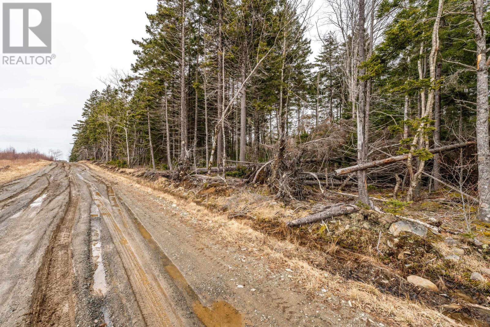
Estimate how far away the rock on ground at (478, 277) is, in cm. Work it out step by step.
Opposite edges: (470, 277), (486, 280)
Real span ≈ 27.9 cm
Apparent span = √((486 − 470)² + (280 − 277)²) = 16 px
Focal length ≈ 180 px
Depth = focal length × real span / apparent span = 180 × 27.9 / 16 = 313.9 cm
